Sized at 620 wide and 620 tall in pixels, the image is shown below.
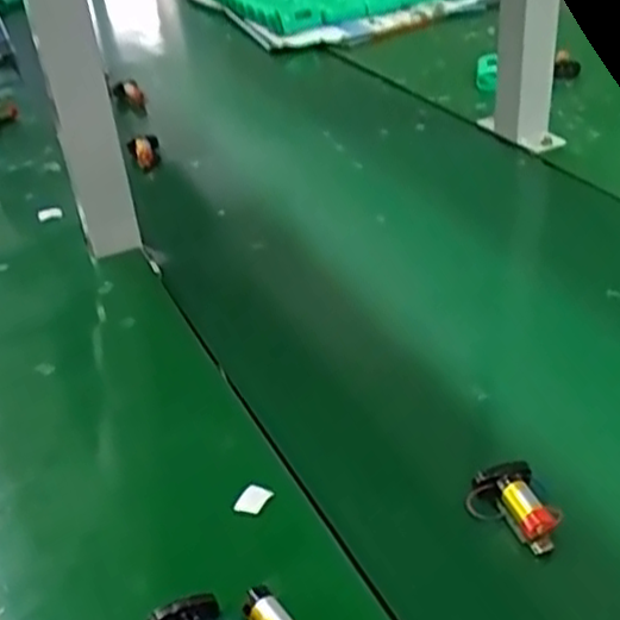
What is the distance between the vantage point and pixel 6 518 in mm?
462

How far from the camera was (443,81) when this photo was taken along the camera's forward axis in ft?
3.388

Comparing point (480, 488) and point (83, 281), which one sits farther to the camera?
point (83, 281)

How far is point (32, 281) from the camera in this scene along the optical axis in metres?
0.695

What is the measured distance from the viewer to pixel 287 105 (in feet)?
4.105

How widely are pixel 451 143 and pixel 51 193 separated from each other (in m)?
0.416

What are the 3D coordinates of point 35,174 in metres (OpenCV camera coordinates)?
(-0.285, -0.141, 0.862)

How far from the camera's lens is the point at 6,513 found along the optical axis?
0.464 metres

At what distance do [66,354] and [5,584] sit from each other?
0.705ft

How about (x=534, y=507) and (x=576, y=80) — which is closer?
(x=534, y=507)

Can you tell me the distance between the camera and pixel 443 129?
0.912 meters

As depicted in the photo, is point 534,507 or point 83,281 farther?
point 83,281

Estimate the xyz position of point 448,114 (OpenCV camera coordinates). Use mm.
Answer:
(158, -224, 936)

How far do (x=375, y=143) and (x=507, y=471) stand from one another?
1.719 feet

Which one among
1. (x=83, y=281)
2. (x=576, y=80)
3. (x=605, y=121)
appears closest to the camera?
(x=83, y=281)

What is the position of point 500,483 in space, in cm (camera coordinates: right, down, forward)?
(10.3, 9.4, 44.3)

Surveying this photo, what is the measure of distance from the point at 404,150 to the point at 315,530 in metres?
0.527

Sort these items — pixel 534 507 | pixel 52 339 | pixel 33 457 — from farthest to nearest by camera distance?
pixel 52 339 → pixel 33 457 → pixel 534 507

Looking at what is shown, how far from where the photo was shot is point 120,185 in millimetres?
667

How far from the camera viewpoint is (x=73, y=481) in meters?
0.494

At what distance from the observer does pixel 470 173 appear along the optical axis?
2.701 feet

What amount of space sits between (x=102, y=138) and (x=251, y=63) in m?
0.705

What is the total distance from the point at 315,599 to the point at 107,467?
0.532ft
